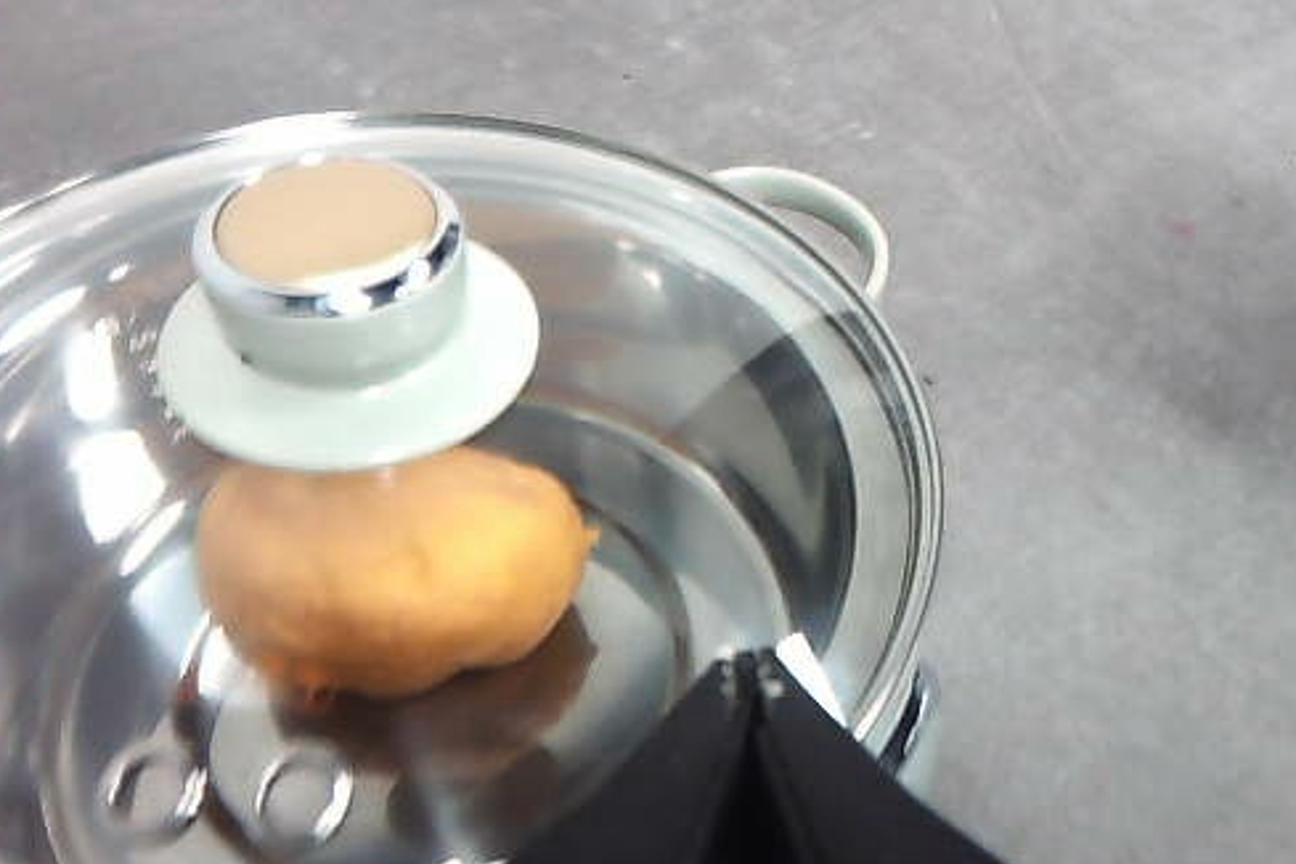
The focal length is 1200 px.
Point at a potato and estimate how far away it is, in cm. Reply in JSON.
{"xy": [385, 579], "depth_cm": 26.0}
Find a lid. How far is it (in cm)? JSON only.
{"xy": [194, 822], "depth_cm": 28.3}
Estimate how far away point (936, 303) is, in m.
0.490
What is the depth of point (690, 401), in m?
0.342
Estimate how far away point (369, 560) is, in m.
0.258
